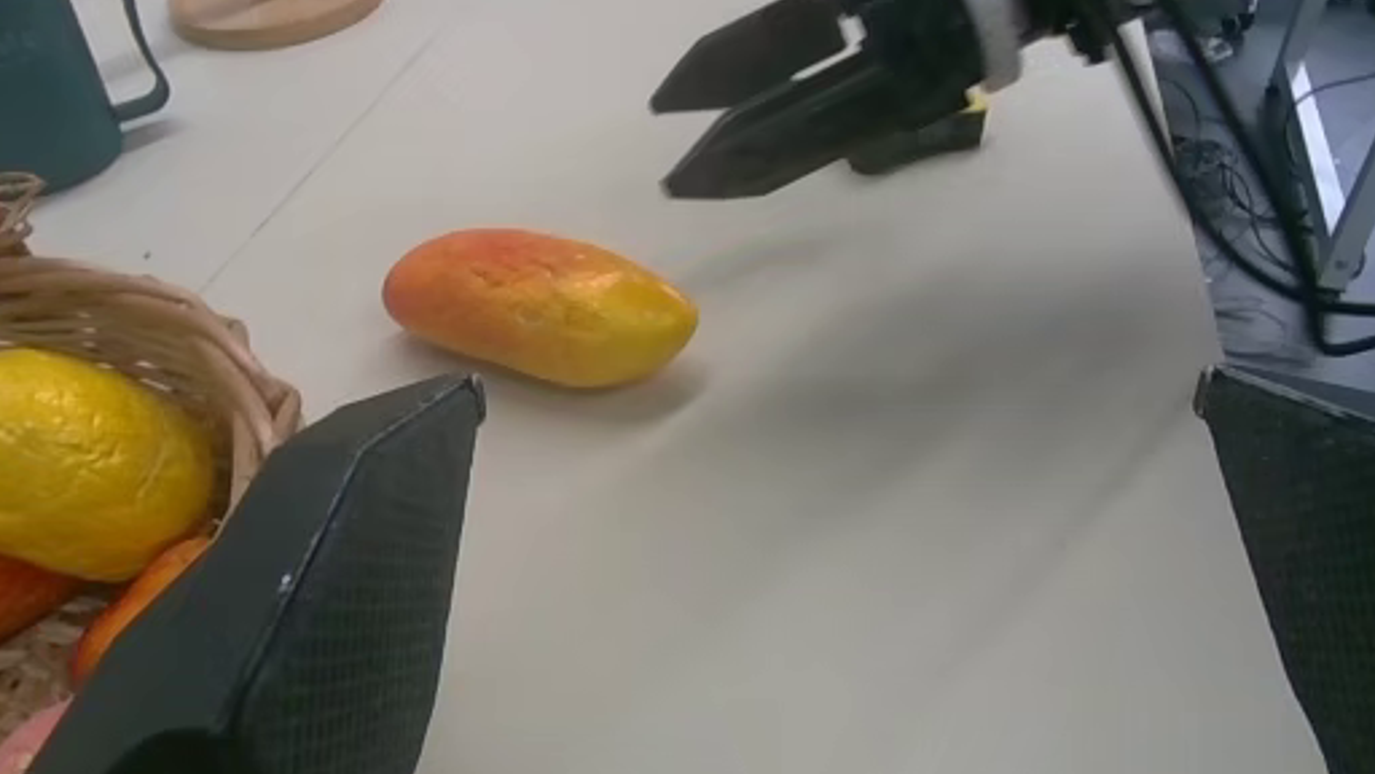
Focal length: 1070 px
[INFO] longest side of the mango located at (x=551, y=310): 105 mm.
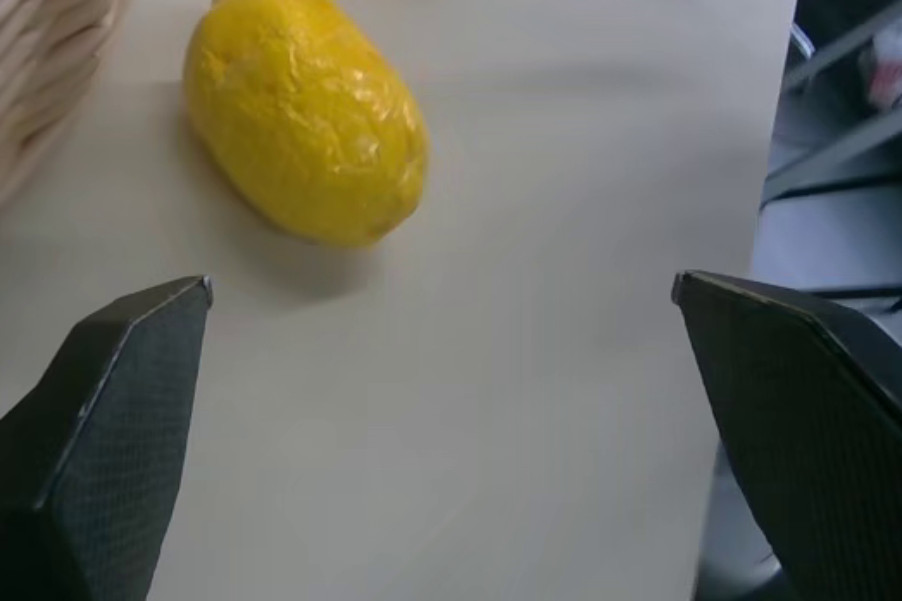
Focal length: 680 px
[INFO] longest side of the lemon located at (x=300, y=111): 74 mm.
